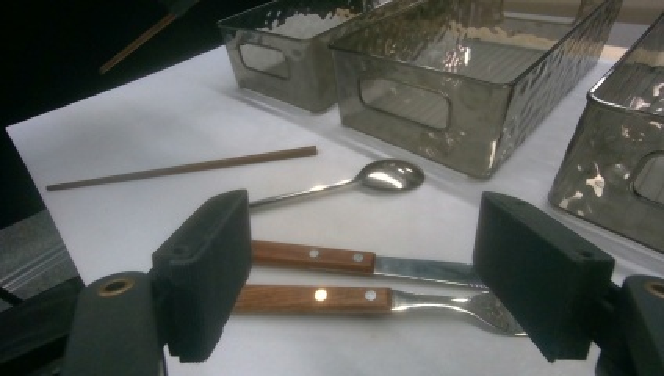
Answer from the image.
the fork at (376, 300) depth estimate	18 centimetres
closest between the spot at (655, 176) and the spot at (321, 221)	the spot at (655, 176)
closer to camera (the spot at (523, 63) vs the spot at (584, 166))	the spot at (584, 166)
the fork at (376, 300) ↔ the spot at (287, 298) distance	5 centimetres
